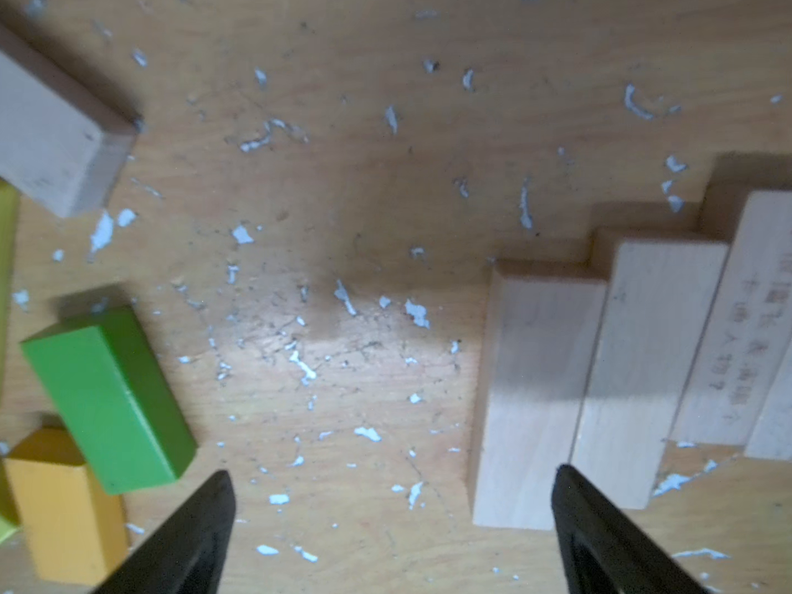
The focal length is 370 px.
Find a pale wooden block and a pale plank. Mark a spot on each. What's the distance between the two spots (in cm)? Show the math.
Pale wooden block: at (547, 298), depth ≈ 10.6 cm
Pale plank: at (63, 132), depth ≈ 9.6 cm
Offset across the image ≈ 13.5 cm
Depth offset = 10.6 - 9.6 = 1.0 cm
Total distance = √(offset across the image² + depth offset²) = √(13.5² + 1.0²) = 13.5 cm
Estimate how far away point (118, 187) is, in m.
0.113
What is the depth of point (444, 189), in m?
0.108
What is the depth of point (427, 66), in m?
0.098
